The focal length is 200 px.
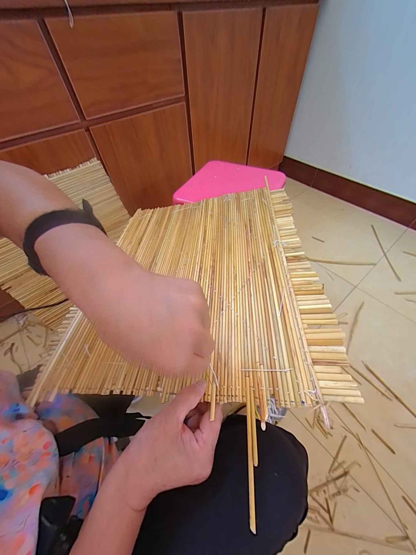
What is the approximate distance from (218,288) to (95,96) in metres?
0.664

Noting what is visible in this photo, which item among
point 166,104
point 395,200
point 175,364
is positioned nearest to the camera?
point 175,364

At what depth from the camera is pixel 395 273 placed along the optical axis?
912 millimetres

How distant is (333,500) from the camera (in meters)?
0.505

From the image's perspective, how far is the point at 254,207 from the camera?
447 millimetres

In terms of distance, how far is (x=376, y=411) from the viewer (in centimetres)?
60.7

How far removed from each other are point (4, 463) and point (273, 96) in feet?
5.376

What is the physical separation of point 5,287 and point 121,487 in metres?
0.727

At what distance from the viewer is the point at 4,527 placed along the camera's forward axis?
0.173 metres

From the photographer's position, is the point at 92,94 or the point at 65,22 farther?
the point at 92,94

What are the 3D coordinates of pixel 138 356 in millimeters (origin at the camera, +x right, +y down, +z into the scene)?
(-50, 57, 146)

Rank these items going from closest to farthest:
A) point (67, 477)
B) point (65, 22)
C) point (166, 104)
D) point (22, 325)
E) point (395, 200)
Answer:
point (67, 477)
point (65, 22)
point (166, 104)
point (22, 325)
point (395, 200)

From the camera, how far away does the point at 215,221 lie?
0.449m

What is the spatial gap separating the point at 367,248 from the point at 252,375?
3.602 feet

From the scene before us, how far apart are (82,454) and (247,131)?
1.433 meters

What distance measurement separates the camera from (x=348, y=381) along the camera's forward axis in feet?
0.701

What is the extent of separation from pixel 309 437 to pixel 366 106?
1.713 metres

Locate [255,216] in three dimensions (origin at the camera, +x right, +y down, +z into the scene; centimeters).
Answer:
(10.1, -13.0, 43.1)

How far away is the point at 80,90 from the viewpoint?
21.24 inches

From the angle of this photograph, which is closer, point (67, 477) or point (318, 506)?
point (67, 477)

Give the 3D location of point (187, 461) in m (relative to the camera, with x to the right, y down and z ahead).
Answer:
(-0.019, 0.168, 0.186)

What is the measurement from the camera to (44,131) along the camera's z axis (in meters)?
0.544

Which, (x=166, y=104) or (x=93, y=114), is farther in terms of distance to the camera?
(x=166, y=104)
